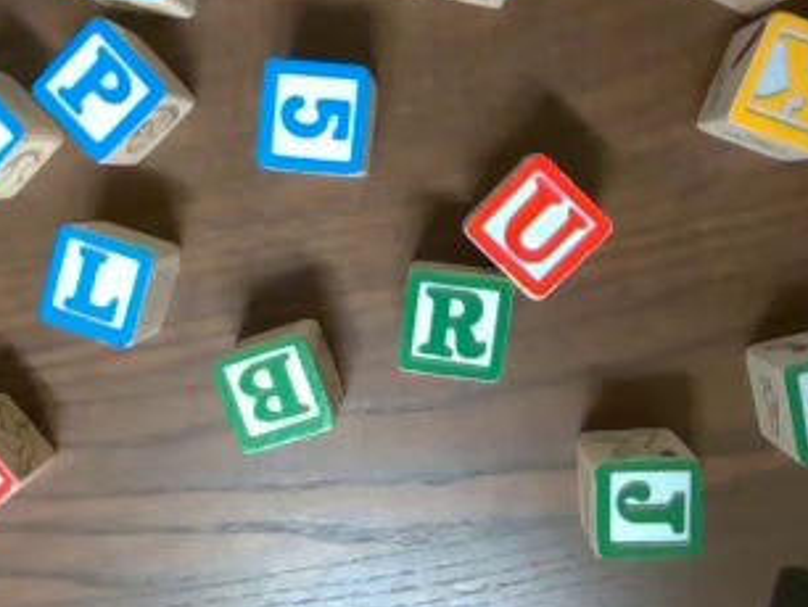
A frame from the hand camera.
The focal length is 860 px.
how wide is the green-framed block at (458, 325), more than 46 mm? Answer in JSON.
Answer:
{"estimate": false}
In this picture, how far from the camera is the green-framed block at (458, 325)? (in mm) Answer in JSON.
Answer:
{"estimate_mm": 245}
